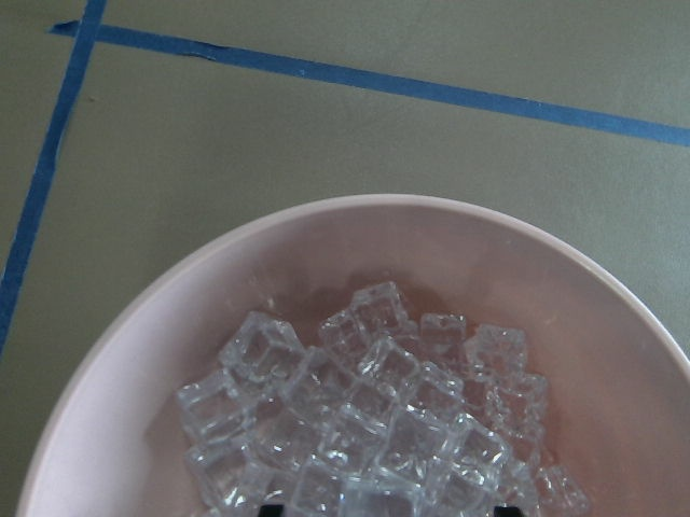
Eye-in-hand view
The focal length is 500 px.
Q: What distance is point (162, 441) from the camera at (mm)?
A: 186 millimetres
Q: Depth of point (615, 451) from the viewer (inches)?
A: 7.1 inches
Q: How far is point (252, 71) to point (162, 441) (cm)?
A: 18.4 centimetres
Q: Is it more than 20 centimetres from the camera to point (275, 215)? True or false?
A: false
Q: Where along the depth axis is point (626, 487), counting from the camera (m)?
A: 0.177 metres
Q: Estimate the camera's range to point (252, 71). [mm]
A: 262 millimetres
